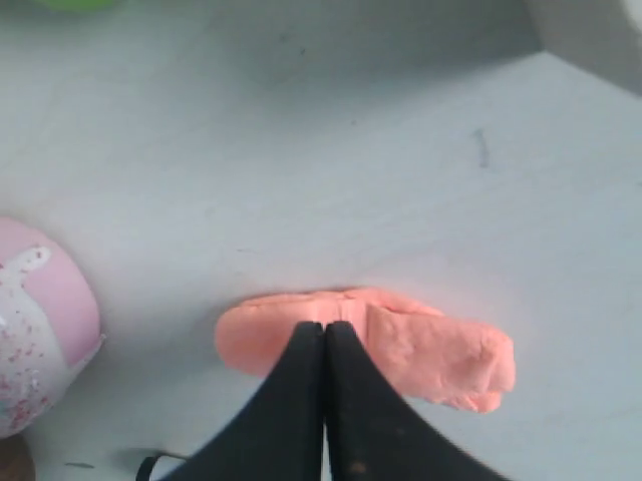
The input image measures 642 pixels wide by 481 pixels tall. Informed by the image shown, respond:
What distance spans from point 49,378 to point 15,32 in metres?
0.095

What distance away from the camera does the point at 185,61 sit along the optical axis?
12.4 cm

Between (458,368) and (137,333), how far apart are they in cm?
10.5

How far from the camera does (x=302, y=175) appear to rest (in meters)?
0.130

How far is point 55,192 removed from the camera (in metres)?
0.150

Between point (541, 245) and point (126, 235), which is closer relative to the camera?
point (541, 245)

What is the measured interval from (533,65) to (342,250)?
0.212 ft

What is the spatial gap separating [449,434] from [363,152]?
0.312 feet

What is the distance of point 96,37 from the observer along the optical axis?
12.6 cm

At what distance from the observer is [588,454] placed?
0.149m

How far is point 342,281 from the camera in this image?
14.1 centimetres

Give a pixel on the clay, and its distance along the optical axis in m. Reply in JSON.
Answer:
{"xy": [432, 352], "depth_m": 0.126}

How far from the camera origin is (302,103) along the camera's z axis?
0.122 metres

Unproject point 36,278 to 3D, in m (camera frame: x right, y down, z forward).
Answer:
(-0.081, 0.016, 0.142)

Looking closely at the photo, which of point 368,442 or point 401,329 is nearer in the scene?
point 368,442

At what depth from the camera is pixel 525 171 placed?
0.387 feet

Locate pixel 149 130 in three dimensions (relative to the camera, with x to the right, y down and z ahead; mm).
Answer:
(-46, -24, 134)
